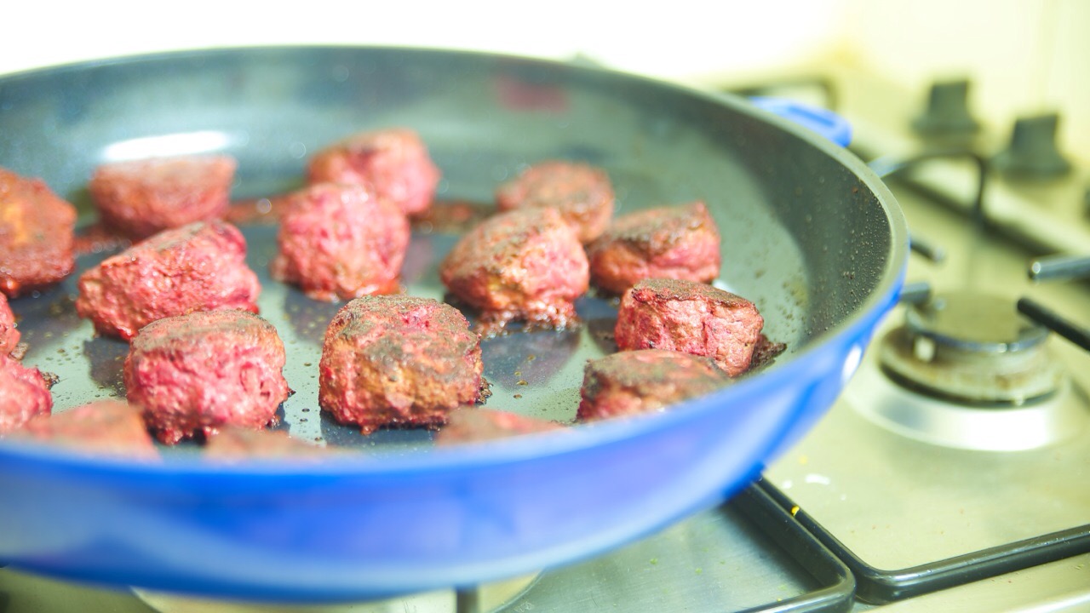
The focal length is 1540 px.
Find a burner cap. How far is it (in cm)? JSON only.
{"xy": [972, 352], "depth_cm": 49.4}
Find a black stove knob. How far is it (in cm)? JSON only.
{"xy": [1034, 150], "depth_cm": 64.4}
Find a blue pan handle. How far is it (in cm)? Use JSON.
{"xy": [808, 118], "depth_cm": 55.9}
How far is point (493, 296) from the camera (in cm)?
48.2
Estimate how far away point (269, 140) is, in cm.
58.2
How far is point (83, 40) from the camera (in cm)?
63.6
